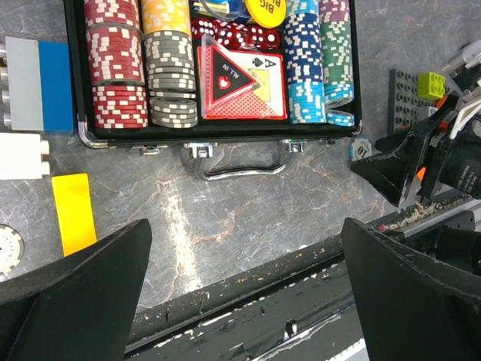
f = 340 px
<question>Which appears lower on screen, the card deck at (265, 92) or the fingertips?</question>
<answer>In the camera image, the fingertips appear lower than the card deck at (265, 92).</answer>
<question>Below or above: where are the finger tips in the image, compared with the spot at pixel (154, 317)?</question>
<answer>In the image, the finger tips are above the spot at pixel (154, 317).</answer>
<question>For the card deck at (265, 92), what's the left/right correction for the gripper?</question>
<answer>About 2cm right, I think.</answer>
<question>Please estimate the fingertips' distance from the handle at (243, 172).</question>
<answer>About 20cm straight-line.</answer>
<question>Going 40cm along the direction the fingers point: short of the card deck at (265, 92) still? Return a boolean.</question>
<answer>false</answer>
